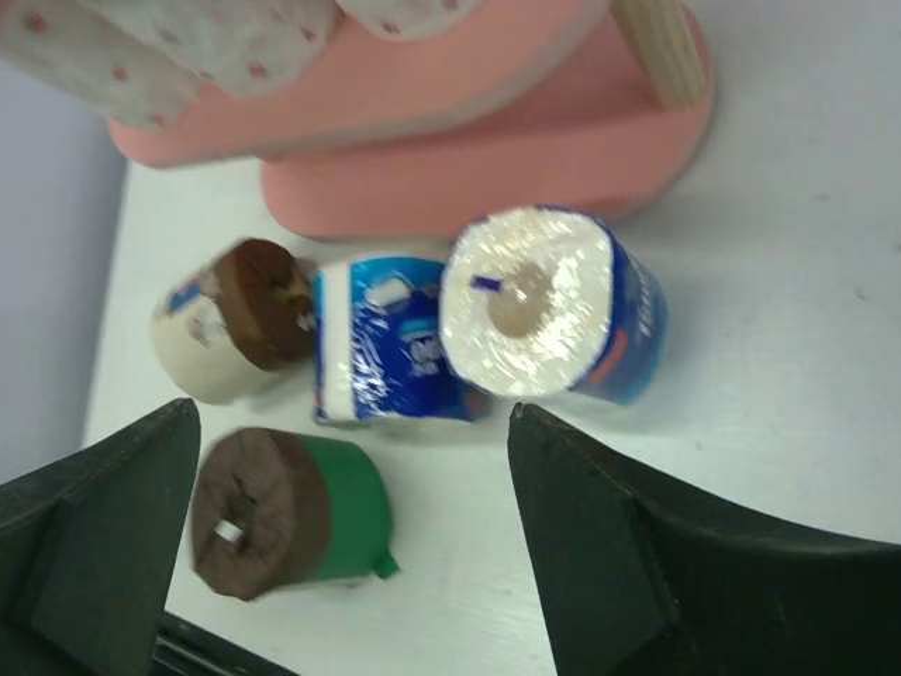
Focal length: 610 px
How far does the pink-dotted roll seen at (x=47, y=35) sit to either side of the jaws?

left: 17.0 centimeters

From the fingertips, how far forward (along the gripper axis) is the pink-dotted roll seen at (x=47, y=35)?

25.8 centimeters

